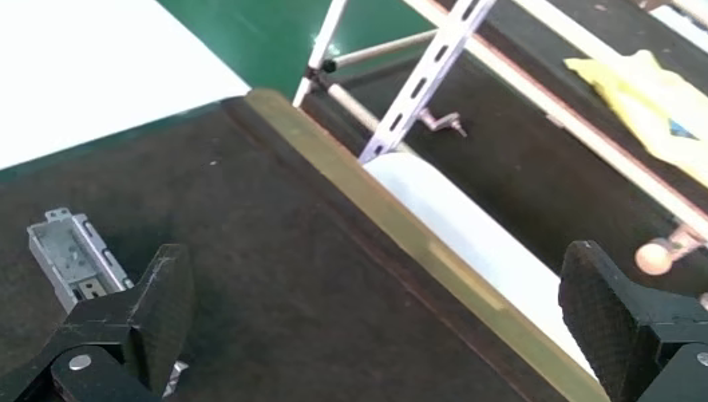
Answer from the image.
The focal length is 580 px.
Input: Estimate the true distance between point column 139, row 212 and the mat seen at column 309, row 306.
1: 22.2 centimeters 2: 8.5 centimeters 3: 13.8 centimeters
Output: 3
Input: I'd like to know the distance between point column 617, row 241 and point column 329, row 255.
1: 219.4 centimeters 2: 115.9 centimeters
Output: 2
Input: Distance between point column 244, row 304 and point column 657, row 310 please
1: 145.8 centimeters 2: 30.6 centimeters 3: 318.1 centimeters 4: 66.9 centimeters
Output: 2
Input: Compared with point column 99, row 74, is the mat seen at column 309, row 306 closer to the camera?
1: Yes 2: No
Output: 1
